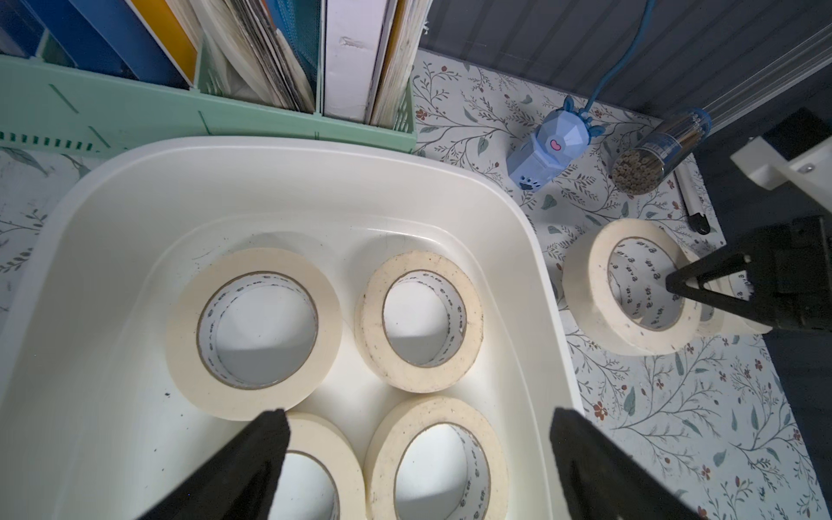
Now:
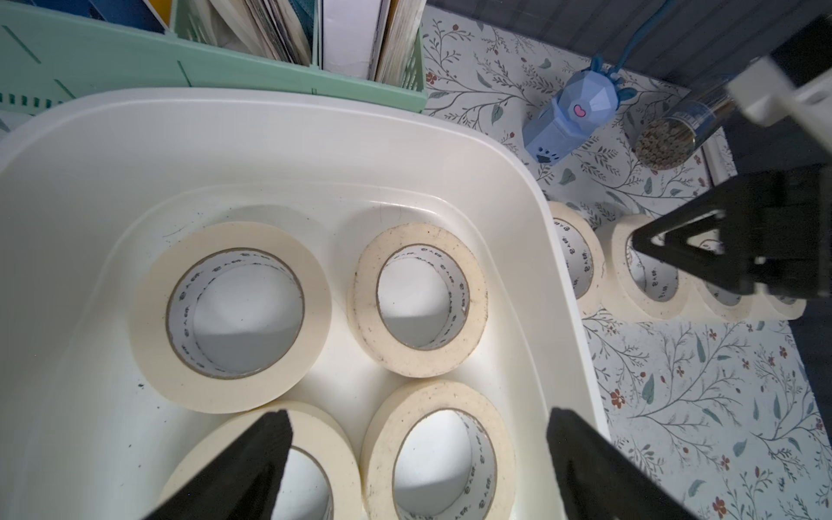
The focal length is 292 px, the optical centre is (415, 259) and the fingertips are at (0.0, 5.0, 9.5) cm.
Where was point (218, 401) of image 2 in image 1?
[239, 409]
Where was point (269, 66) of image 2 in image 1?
[279, 115]
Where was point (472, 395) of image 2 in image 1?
[468, 411]
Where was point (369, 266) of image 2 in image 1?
[376, 289]
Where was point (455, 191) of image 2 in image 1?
[453, 224]
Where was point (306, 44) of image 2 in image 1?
[309, 91]
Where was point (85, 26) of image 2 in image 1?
[120, 85]
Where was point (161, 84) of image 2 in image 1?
[187, 134]
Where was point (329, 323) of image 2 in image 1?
[339, 340]
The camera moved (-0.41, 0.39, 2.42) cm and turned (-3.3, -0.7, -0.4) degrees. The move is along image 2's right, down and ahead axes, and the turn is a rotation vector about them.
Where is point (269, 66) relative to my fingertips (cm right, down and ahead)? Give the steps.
Same point in image 1: (279, 115)
Lens distortion: small
With the camera's turn undone = (279, 115) rotated by (3.3, 0.7, 0.4) degrees = (280, 93)
Shift in y = 93 − 66 = 27 px
Pixels from centre = 93 − 259 = -166 px
Depth = (focal length × move down − pixels from centre × move ahead) / shift = (292 × 0.39 − (-166) × 2.42) / 27 = (113.88 − (-401.72)) / 27 = 515.6 / 27 = 19.1 cm
Right of the camera ≈ -9.5 cm
Down from the camera ≈ -11.8 cm
Offset = (right, down, depth) − fingertips = (-9.5, -11.8, 19.1) − (0.0, 5.0, 9.5) = (-9.5, -16.8, 9.6) cm
Would closing now pinch that exact spot? no
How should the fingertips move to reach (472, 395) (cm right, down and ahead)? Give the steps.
Same point in image 1: (468, 411)
Lens distortion: small
With the camera's turn undone = (468, 411) rotated by (3.3, 0.7, 0.4) degrees = (469, 391)
Shift in y = 391 − 395 = -4 px, too small to triangulate
Depth by eye ≈ 22.8 cm
Right of the camera ≈ 4.5 cm
Down from the camera ≈ 9.9 cm
Offset = (right, down, depth) − fingertips = (4.5, 9.9, 22.8) − (0.0, 5.0, 9.5) = (4.5, 4.9, 13.3) cm
Would closing now pinch that exact spot? no
